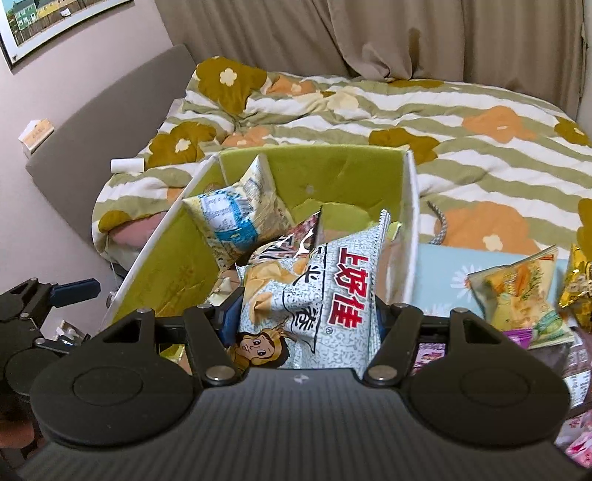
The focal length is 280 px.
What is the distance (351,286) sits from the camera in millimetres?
111

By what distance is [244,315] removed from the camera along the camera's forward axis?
110mm

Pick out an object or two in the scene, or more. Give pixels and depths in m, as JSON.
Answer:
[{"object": "pale blue cloth", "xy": [440, 273], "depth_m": 0.297}]

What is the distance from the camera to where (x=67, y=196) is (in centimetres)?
79.2

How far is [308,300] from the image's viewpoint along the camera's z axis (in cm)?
10.9

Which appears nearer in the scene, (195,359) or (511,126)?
(195,359)

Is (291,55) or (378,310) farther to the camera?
(291,55)

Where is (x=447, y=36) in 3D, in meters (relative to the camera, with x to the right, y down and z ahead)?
(0.628, -0.828, 0.828)

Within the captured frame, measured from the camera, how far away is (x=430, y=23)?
0.794 metres

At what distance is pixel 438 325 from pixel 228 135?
3.488 feet

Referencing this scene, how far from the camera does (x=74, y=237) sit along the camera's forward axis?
0.885 m

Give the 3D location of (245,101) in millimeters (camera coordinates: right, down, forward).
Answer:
(-218, -514, 996)

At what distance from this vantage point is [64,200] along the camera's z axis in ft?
2.573

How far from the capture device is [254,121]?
1.005 metres

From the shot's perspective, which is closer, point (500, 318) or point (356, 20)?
point (500, 318)

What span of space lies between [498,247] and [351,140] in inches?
20.83

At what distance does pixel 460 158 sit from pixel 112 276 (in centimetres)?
146.2

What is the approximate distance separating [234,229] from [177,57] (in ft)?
4.611
